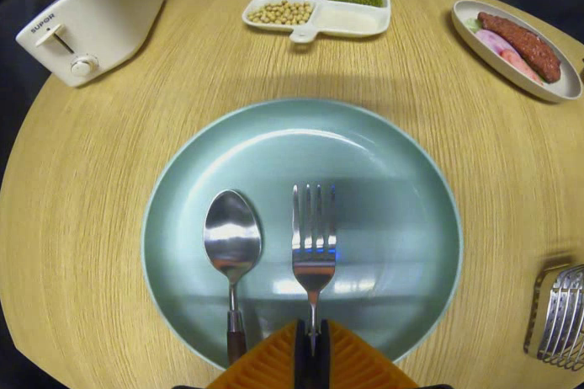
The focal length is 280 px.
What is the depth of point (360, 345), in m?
0.11
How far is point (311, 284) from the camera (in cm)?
16.0
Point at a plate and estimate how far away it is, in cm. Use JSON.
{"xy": [284, 143], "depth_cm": 19.4}
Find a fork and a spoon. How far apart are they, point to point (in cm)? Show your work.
Fork: pixel (313, 244), depth ≈ 17.2 cm
Spoon: pixel (230, 229), depth ≈ 17.9 cm
Difference in the image plane ≈ 5.6 cm
Depth difference = 17.9 - 17.2 = 0.7 cm
Distance = √(difference in the image plane² + depth difference²) = √(5.6² + 0.7²) = 5.6 cm
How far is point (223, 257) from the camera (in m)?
0.18
